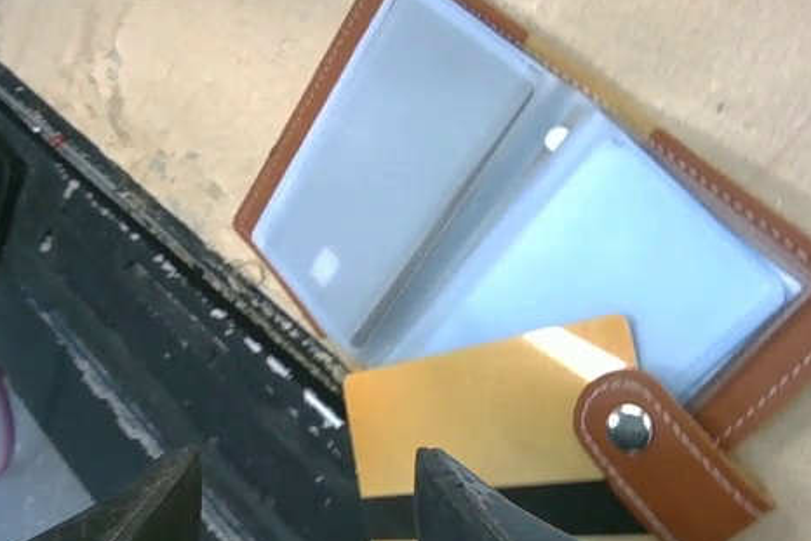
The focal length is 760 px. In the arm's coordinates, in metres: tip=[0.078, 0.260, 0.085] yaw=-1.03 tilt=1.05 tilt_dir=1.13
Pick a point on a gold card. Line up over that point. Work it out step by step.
Gold card: at (475, 402)
Where the gripper would land: (469, 442)
Gap right in the image ≈ 0.003 m
Gap up in the image ≈ 0.010 m
Image right, in the arm's axes = (cos(yaw), sin(yaw)) = (cos(-1.03), sin(-1.03)) = (0.515, -0.857)
Image up, in the arm's axes = (-sin(yaw), cos(yaw)) = (0.857, 0.515)
Move = gap right × image right + gap up × image up = 0.003 × (0.515, -0.857) + 0.010 × (0.857, 0.515) = (0.010, 0.003) m
Target = tip + move = (0.078, 0.260) + (0.010, 0.003) = (0.088, 0.263) m
Distance to move = √(0.010² + 0.003²) = 0.010 m
Lined up to begin with (within 0.02 m)? 0.010 < 0.02, so yes
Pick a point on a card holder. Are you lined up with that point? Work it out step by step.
Card holder: at (512, 214)
Where the gripper would land: (469, 442)
Gap right in the image ≈ 0.013 m
Gap up in the image ≈ 0.056 m
Image right, in the arm's axes = (cos(yaw), sin(yaw)) = (cos(-1.03), sin(-1.03)) = (0.515, -0.857)
Image up, in the arm's axes = (-sin(yaw), cos(yaw)) = (0.857, 0.515)
Move = gap right × image right + gap up × image up = 0.013 × (0.515, -0.857) + 0.056 × (0.857, 0.515) = (0.055, 0.018) m
Target = tip + move = (0.078, 0.260) + (0.055, 0.018) = (0.133, 0.278) m
Distance to move = √(0.055² + 0.018²) = 0.058 m
Lined up (within 0.02 m)? 0.058 ≥ 0.02, so no
